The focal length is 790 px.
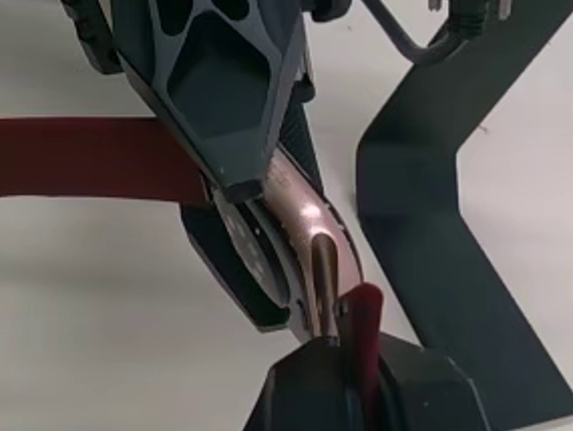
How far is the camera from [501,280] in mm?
315

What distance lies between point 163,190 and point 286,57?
34mm

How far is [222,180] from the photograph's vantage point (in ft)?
0.342

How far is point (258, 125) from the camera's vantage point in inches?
4.23

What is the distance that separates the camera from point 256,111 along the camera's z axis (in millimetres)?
109

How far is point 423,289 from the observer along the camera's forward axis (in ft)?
0.960

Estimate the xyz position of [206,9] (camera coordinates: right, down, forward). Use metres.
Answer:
(-0.012, -0.029, 0.115)

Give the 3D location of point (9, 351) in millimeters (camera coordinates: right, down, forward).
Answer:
(-72, 36, 202)

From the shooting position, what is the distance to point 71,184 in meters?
0.140

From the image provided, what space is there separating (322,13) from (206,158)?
81 millimetres

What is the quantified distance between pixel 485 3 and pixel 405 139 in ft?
0.360

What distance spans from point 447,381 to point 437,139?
24.9cm

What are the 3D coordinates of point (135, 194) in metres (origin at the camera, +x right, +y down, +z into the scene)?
(-0.026, -0.003, 0.137)

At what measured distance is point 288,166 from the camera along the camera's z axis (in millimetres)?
109

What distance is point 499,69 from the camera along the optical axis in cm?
29.5

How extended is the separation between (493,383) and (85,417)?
5.73 inches

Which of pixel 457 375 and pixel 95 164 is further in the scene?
pixel 95 164

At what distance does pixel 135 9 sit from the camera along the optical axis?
120 millimetres

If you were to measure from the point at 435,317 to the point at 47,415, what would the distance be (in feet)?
0.481
